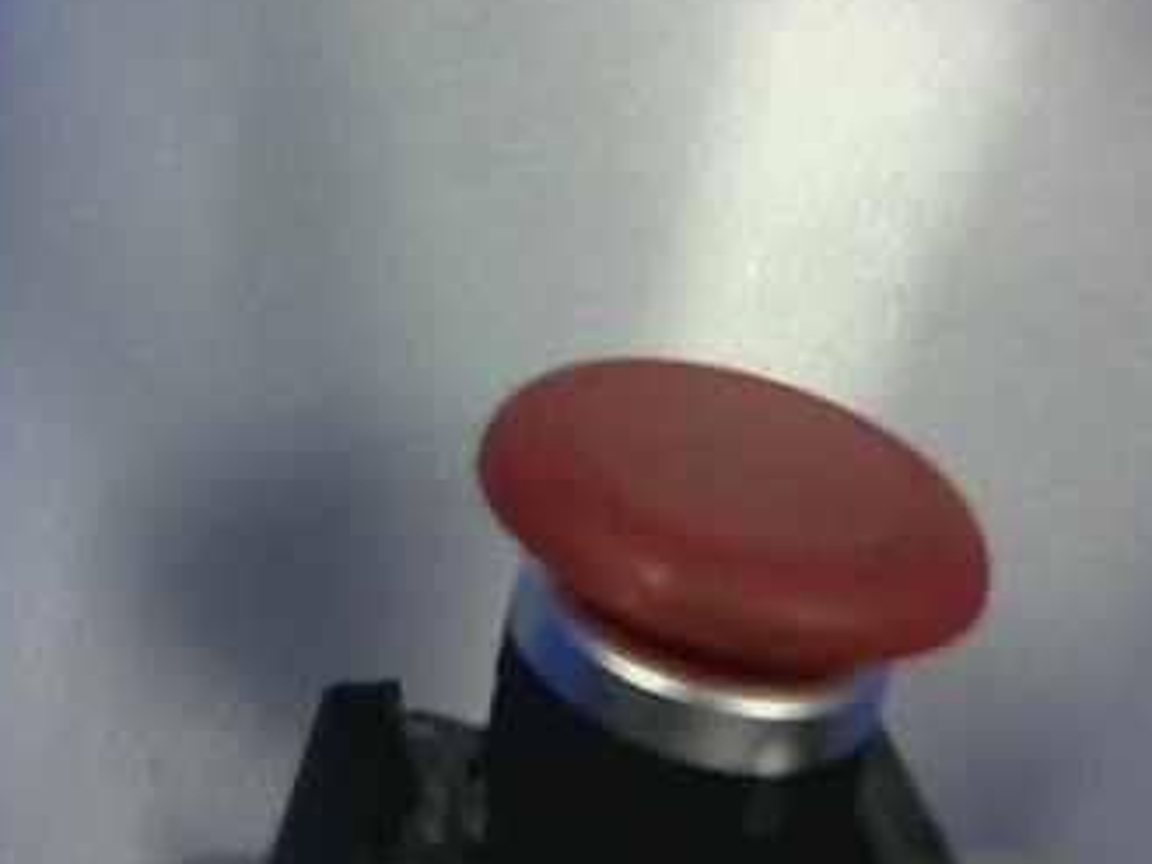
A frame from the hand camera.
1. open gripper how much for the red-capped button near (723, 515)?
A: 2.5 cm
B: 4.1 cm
B: 4.1 cm
